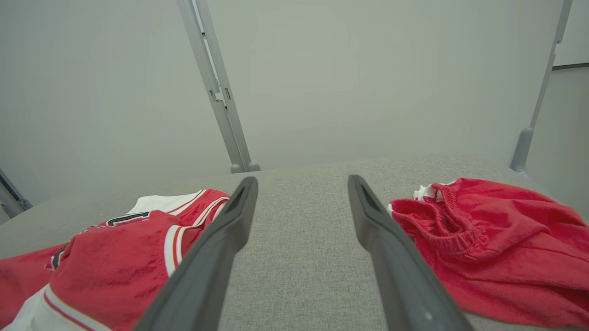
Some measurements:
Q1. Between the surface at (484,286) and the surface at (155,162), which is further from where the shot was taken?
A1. The surface at (155,162).

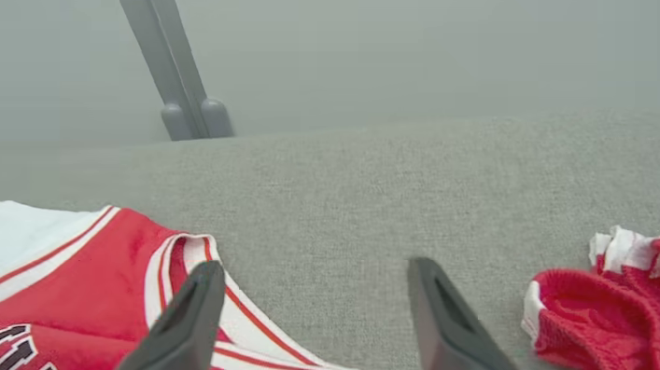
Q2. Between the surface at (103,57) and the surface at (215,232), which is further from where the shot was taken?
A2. The surface at (103,57).

